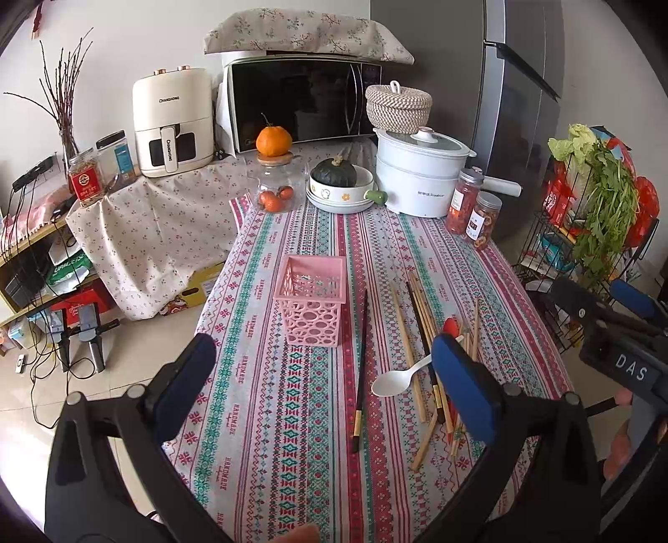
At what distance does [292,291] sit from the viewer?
34.0 cm

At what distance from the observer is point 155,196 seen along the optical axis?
1.852ft

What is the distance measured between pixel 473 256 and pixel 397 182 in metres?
0.230

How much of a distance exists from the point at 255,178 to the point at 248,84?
0.791ft

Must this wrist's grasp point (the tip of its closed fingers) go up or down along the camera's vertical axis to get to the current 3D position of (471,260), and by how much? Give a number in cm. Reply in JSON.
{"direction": "up", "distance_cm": 4.1}

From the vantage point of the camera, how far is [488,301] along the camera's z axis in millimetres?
376

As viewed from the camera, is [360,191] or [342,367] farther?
[360,191]

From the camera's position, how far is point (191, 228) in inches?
26.43

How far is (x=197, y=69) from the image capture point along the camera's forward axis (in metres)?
0.450

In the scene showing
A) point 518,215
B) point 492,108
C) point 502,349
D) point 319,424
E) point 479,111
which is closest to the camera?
point 319,424

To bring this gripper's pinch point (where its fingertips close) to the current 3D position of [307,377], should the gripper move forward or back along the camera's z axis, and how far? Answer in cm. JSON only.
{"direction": "forward", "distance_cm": 16.2}

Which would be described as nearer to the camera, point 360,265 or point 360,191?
point 360,265

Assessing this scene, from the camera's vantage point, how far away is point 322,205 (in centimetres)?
55.8

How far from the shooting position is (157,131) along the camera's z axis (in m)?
0.481

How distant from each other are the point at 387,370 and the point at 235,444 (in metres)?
0.205

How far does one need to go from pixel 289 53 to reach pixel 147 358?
0.918 metres

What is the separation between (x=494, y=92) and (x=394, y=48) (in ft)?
1.007

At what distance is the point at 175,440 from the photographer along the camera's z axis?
0.667 feet

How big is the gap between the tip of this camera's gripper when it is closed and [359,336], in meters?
0.225

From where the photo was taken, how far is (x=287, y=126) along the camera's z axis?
604 mm

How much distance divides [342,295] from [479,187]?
0.405 m

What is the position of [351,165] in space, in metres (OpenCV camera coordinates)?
(0.065, -0.221, 0.554)

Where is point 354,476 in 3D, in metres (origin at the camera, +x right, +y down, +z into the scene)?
(0.033, 0.220, 0.195)

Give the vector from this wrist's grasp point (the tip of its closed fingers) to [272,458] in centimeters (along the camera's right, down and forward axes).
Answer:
(-5.3, 17.2, 7.9)

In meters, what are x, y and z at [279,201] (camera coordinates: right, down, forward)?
(-0.099, -0.141, 0.574)

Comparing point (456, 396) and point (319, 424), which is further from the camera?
point (319, 424)

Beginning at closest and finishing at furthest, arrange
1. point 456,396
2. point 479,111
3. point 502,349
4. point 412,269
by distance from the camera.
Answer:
point 456,396 → point 502,349 → point 412,269 → point 479,111
